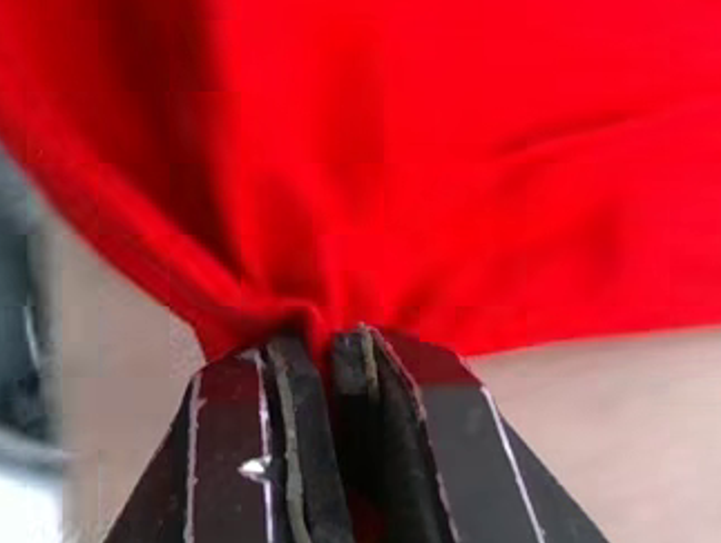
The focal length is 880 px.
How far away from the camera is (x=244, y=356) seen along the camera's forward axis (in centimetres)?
8.3

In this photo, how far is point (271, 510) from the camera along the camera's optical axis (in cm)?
6.3

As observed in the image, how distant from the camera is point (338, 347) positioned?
8.8 cm

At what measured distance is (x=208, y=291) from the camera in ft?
0.30

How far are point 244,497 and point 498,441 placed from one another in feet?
0.07

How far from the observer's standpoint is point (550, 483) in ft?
0.23

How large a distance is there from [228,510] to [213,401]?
0.046 feet

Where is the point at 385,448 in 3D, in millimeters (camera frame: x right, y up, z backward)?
(2, -16, -79)

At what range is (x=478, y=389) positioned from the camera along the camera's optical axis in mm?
77

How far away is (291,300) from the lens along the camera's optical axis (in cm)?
9.1

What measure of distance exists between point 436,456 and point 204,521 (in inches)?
0.73

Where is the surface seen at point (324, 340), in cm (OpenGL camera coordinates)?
(-0.4, -0.7, -9.0)

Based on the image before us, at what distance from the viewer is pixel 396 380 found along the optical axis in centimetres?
7.9

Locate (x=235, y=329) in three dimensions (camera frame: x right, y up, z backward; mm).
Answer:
(-13, -6, -91)

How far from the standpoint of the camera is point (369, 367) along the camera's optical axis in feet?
0.28
